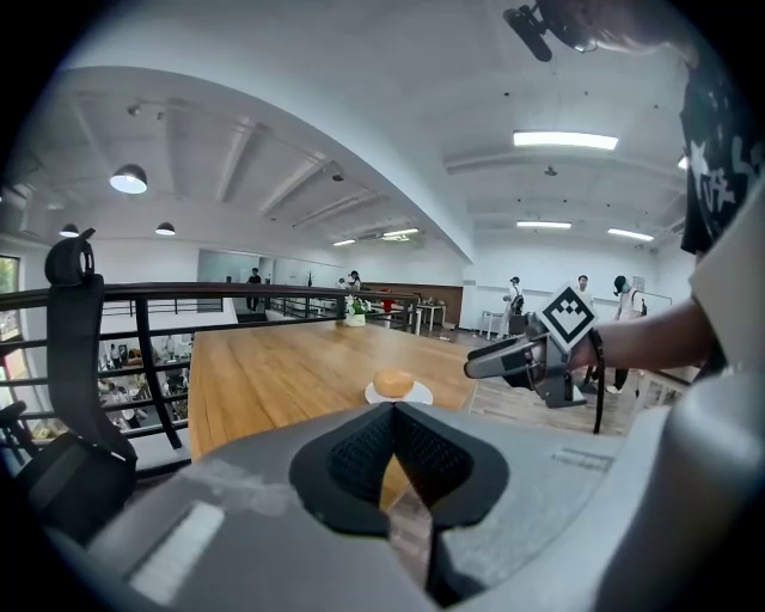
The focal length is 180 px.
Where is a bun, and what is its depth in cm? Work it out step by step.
Pixel: (391, 383)
Edge pixels: (373, 384), (412, 384)
Size in pixels = 412 − 373 = 39 px
Physical size ≈ 8.6 cm
Depth = focal length × physical size / size in pixels = 180 × 8.6 / 39 = 39.7 cm
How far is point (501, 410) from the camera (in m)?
1.429
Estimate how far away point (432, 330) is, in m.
4.935
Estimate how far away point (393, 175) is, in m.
1.670
